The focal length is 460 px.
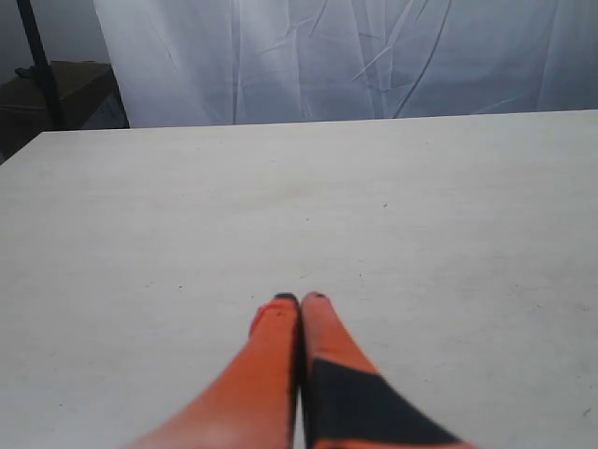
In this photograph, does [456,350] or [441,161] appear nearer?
[456,350]

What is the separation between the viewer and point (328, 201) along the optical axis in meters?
0.50

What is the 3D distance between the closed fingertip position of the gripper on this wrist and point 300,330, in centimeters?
2.0

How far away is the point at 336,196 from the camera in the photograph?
50.8cm

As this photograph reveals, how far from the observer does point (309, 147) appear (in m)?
0.62

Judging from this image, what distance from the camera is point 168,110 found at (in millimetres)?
813

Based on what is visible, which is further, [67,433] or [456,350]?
[456,350]

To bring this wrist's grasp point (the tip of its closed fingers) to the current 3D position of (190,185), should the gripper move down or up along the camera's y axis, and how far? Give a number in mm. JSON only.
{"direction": "up", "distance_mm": 54}

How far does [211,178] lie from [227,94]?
0.962ft

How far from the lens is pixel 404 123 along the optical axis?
0.67 meters

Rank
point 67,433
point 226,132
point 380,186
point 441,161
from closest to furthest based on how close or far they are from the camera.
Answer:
point 67,433 < point 380,186 < point 441,161 < point 226,132

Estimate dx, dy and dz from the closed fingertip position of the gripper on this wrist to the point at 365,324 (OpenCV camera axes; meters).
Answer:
(0.050, 0.060, 0.232)

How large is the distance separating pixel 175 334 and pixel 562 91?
0.75m

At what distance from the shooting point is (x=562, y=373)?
1.007ft

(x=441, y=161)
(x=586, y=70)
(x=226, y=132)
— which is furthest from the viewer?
(x=586, y=70)

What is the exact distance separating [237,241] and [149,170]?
0.672 ft

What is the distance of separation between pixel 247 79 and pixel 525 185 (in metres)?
0.48

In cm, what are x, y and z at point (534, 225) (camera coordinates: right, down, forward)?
(22.8, 2.1, 44.5)

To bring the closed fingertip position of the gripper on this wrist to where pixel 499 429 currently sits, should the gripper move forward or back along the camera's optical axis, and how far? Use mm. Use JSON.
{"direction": "forward", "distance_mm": 158}

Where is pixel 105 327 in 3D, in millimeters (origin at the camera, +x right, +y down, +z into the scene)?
(-151, 97, 364)

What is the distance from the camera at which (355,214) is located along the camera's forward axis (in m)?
0.48

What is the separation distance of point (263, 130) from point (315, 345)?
60.3cm

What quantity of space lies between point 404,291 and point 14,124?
30.15 inches

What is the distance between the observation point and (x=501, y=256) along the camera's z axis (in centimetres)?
40.9

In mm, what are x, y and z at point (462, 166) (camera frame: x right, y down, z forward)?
(197, -45, 552)

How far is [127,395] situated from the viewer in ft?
1.02

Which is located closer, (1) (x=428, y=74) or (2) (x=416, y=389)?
(2) (x=416, y=389)
